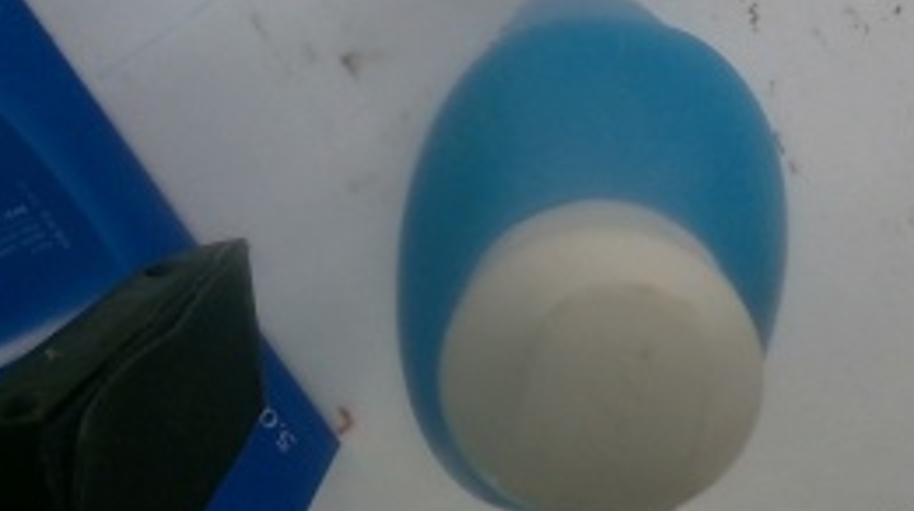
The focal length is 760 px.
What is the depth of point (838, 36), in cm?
24.5
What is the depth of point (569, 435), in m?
0.071
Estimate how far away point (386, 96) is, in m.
0.257
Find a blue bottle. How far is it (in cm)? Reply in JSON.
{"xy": [590, 253], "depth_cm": 7.1}
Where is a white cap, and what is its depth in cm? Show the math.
Position in the image: (600, 362)
Endpoints: (442, 362), (761, 362)
Size in pixels = 761 - 442 = 319 px
True size: about 3.1 cm
Depth = focal length * true size / size in pixels = 760 * 3.1 / 319 = 7.4 cm
